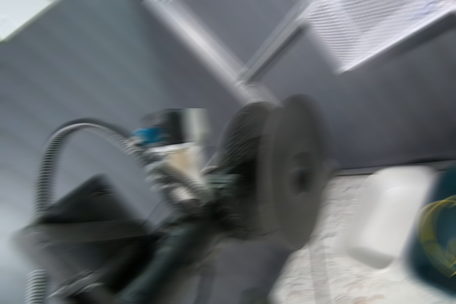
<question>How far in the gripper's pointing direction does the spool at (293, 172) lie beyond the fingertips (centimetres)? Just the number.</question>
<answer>20.5</answer>
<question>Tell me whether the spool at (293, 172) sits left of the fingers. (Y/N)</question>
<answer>N</answer>
